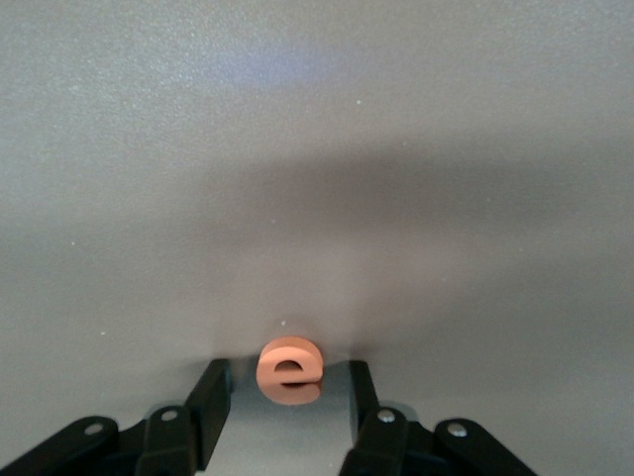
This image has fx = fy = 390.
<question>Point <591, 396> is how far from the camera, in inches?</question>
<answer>6.1 inches.</answer>
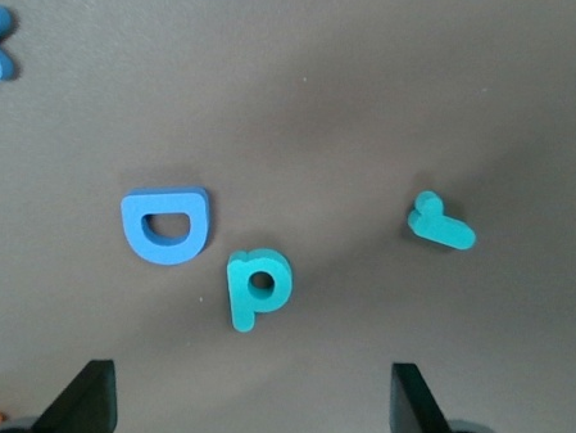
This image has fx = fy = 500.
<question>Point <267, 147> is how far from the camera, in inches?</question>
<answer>7.2 inches.</answer>
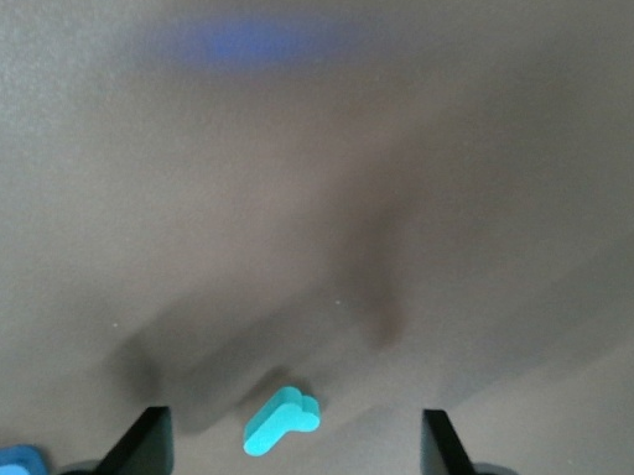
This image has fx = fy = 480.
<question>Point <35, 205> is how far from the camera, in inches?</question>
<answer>5.0 inches.</answer>
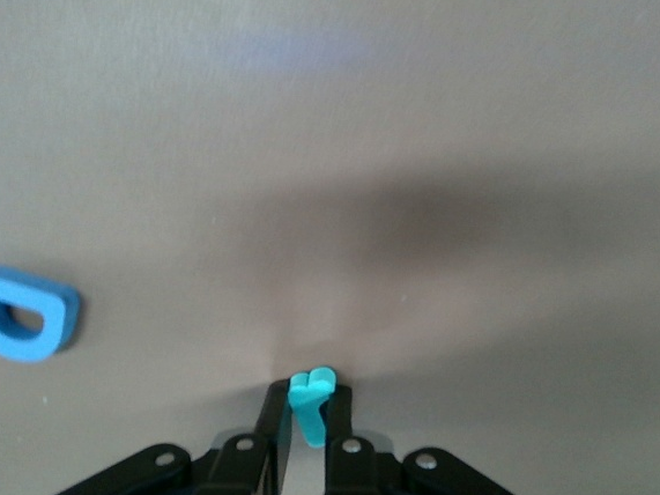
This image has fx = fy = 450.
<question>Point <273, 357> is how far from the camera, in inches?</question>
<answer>6.1 inches.</answer>
